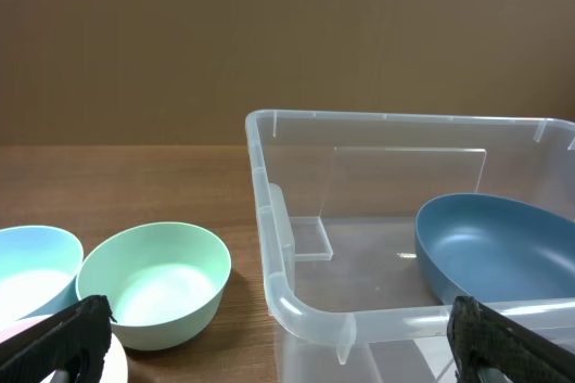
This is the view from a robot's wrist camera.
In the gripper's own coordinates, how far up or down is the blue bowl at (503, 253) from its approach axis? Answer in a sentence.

The gripper should go 149mm down.

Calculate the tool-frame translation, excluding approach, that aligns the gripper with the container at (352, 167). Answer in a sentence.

Shift 80mm right and 83mm down.

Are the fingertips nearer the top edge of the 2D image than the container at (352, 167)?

No.

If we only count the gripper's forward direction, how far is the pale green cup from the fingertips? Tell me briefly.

200mm ahead.

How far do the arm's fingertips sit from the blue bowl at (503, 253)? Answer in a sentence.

The blue bowl at (503, 253) is 358mm away.

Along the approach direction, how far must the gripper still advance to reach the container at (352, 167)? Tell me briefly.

300mm forward.

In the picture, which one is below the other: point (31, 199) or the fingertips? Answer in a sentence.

The fingertips appear below point (31, 199) in the picture.

